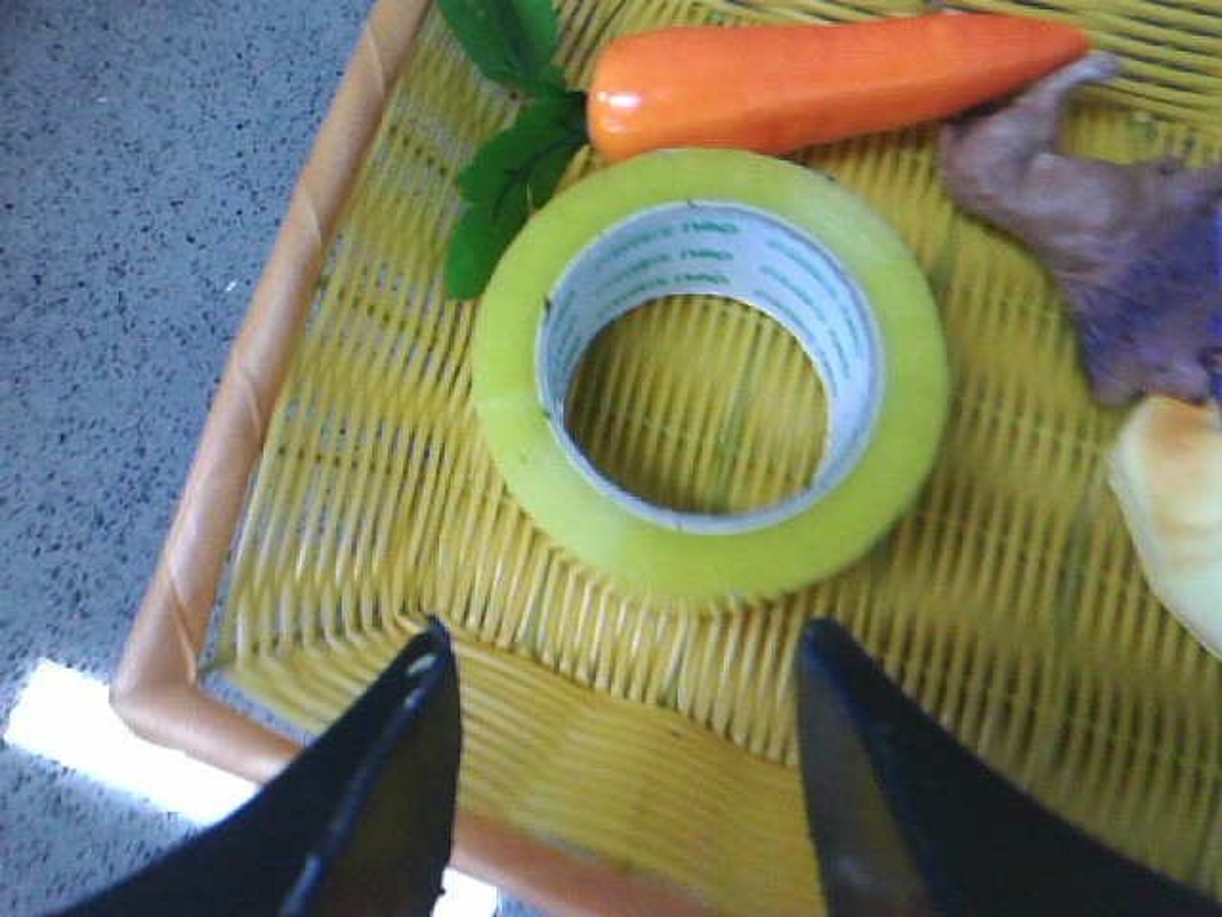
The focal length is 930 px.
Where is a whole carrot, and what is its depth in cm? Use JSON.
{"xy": [821, 86], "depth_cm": 26.0}
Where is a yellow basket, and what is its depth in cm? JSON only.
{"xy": [251, 402], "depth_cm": 21.4}
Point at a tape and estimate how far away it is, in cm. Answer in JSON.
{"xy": [711, 373], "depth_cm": 27.6}
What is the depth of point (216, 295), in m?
0.292
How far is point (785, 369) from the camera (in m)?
0.276
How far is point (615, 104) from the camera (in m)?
0.259
